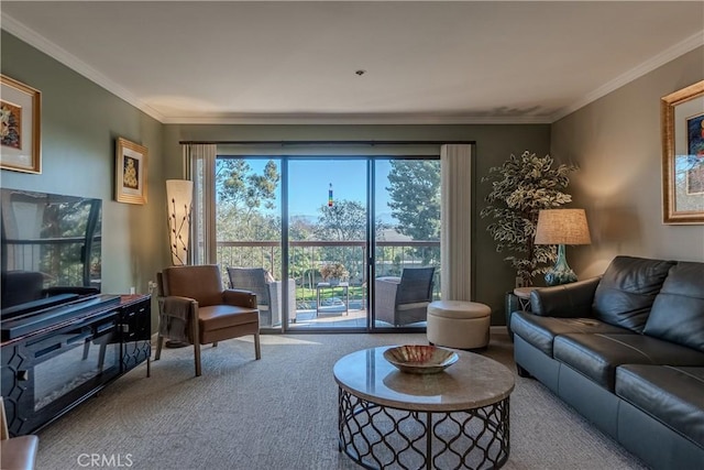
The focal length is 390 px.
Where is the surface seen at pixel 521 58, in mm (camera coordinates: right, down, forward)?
(1282, -1328, 2938)

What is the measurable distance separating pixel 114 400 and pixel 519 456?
2.63 m

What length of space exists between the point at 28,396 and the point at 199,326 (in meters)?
1.29

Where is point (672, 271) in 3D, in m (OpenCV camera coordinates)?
(2.15, 0.24, 2.62)

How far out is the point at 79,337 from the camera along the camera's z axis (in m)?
2.40

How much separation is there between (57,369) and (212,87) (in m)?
2.51

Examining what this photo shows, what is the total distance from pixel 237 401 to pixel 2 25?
279 centimetres

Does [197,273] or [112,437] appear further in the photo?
[197,273]

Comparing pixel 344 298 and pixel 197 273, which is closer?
pixel 197 273

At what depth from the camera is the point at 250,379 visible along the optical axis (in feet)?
10.3

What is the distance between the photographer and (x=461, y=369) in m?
2.16

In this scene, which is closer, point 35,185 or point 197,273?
point 35,185

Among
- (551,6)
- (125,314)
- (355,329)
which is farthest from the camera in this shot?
(355,329)

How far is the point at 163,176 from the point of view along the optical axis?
450cm

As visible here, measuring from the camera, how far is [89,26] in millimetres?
2467

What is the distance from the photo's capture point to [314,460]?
79.6 inches

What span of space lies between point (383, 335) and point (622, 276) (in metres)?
2.42

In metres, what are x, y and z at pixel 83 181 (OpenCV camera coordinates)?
(-2.16, -0.43, 3.13)

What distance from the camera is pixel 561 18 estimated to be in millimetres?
2365

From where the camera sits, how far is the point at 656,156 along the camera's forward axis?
3021 mm

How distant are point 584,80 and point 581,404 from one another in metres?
2.68

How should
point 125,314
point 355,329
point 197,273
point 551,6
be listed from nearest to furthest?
point 551,6 → point 125,314 → point 197,273 → point 355,329

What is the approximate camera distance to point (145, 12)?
7.53ft
